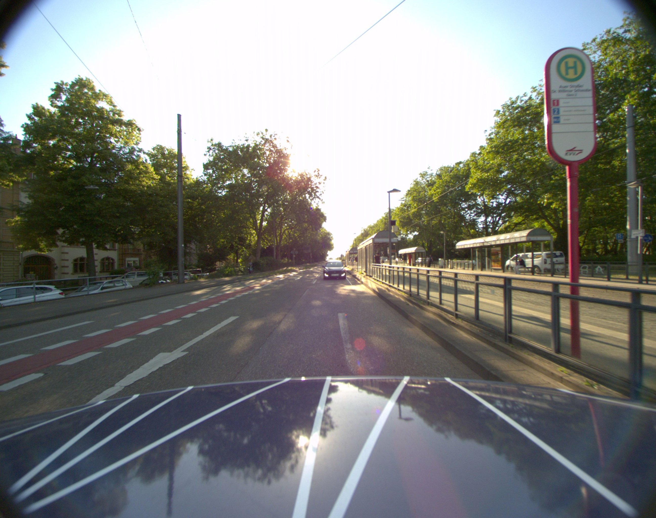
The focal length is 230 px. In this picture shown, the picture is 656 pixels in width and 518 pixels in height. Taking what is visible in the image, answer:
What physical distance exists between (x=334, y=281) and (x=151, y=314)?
11.4 meters

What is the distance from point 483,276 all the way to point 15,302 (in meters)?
26.1

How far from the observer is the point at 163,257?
1188 inches

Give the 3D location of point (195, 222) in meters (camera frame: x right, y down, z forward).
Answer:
(-16.98, -5.00, 29.31)

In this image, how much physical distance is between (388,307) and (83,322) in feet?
31.3

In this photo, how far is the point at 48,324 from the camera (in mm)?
6920

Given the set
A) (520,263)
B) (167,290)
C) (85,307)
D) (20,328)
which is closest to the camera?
(20,328)

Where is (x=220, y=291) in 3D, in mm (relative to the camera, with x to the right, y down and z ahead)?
(-6377, 1748, 13494)

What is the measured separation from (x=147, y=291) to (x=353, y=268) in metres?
19.4

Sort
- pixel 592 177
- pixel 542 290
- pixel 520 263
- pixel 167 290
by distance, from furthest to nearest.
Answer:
pixel 592 177 > pixel 520 263 > pixel 167 290 > pixel 542 290

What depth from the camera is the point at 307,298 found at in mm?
10207

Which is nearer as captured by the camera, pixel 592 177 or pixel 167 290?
pixel 167 290

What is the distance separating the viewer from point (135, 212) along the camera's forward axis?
21.3m

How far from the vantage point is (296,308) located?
26.8 feet

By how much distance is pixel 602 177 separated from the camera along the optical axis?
1940cm

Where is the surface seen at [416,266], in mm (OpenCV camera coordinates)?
(14137, 754, 37285)

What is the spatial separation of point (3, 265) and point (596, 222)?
6632 cm

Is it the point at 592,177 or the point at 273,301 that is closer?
the point at 273,301

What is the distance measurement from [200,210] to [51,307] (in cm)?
2185

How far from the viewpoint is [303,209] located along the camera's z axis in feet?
113

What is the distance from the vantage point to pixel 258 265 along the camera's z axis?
30806mm

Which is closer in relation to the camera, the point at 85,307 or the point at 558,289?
the point at 85,307

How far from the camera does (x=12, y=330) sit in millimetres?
6171
